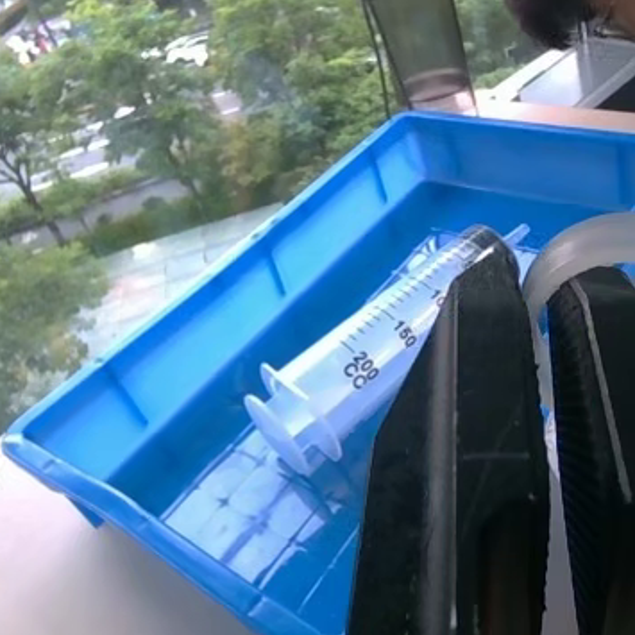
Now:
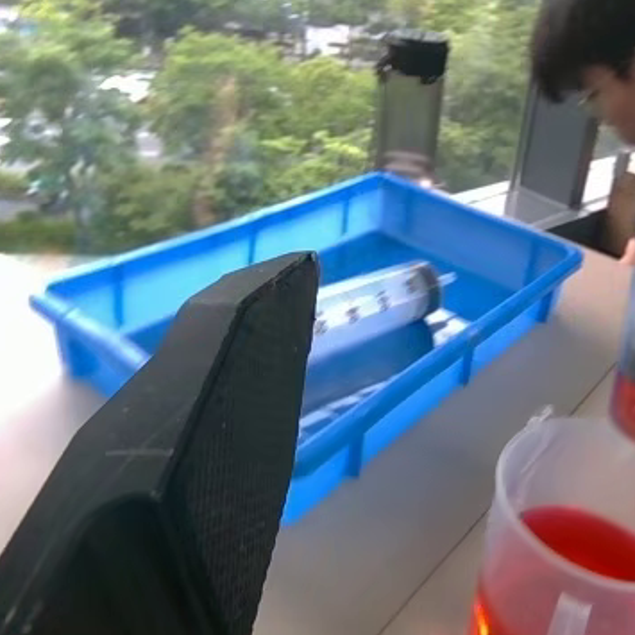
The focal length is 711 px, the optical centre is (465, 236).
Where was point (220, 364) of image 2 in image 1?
on the gripper
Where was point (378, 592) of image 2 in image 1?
out of view
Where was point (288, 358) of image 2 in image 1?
on the gripper
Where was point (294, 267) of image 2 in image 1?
on the gripper
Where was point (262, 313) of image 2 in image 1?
on the gripper
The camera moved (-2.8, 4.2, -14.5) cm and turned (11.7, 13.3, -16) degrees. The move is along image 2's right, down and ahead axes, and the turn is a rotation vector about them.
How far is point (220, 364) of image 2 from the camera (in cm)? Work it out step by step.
In image 1: it moves with the camera, so can't triangulate
Estimated depth ≈ 6.7 cm
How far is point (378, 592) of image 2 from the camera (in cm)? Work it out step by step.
In image 1: out of view, so can't triangulate
Estimated depth ≈ 32.2 cm
